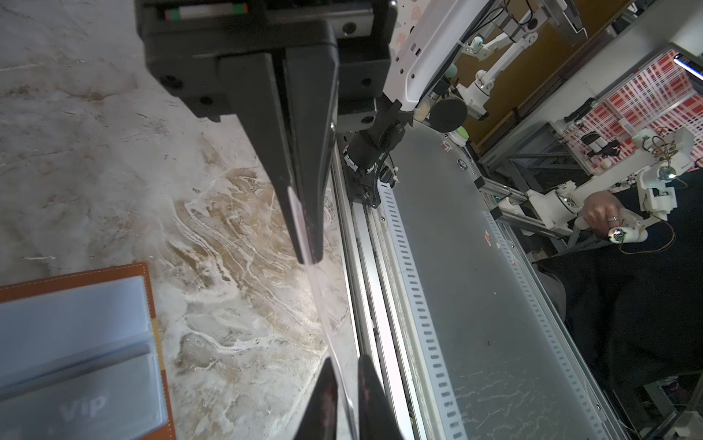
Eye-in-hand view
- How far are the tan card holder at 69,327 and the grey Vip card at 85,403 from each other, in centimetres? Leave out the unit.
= 5.7
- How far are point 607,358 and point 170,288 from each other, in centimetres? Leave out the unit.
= 100.7
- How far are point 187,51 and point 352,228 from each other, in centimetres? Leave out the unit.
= 33.8
